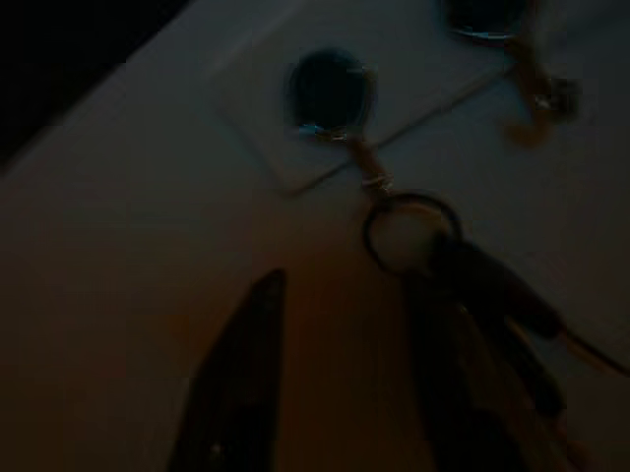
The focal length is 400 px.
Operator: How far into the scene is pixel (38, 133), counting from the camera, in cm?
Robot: 13.6 cm
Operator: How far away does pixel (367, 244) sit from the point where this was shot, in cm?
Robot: 11.5 cm
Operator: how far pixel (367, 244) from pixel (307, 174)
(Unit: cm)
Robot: 2.7 cm
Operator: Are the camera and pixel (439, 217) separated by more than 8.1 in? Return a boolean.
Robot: False
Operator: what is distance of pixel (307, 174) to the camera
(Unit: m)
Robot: 0.115 m
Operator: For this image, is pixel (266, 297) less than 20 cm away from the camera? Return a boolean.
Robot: True
